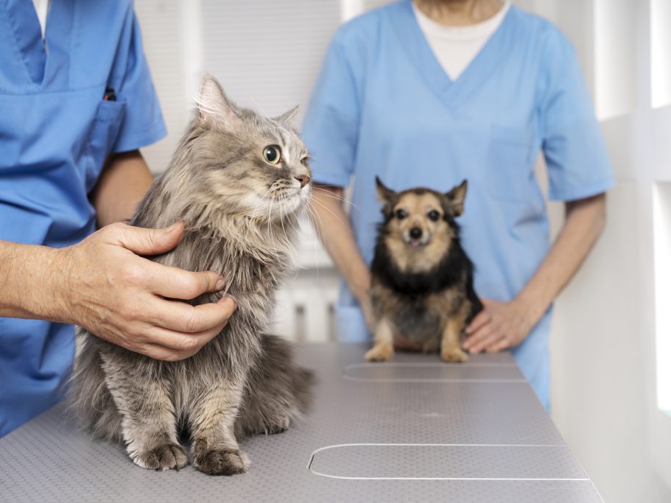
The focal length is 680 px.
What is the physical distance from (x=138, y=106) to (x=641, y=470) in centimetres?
147

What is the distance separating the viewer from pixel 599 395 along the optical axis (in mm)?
2077

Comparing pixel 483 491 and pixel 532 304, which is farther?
pixel 532 304

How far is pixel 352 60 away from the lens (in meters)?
1.98

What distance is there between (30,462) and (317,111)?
127 centimetres

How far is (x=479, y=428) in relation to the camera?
116 centimetres

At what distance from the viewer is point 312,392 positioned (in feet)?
4.53

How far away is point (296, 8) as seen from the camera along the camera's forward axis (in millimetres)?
2820

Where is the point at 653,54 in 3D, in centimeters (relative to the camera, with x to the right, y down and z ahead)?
(76, -47, 163)

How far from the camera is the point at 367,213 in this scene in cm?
206

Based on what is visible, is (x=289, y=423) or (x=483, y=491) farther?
(x=289, y=423)

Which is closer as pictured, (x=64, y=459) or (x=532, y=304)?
(x=64, y=459)

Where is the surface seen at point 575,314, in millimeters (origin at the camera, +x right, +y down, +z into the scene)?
(826, 218, 2348)

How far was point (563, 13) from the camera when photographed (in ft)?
8.17

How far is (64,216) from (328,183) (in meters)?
0.87

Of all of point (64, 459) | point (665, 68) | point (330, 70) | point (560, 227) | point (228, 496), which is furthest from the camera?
point (560, 227)

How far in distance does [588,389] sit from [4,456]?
1.76m

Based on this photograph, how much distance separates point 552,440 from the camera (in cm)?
109

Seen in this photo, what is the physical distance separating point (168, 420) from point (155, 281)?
23 cm

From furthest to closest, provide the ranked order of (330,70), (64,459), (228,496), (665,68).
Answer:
(330,70)
(665,68)
(64,459)
(228,496)

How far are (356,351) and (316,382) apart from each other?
1.24 ft

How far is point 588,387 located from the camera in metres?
2.20

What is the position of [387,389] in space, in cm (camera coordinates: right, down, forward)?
(11, 29, 144)
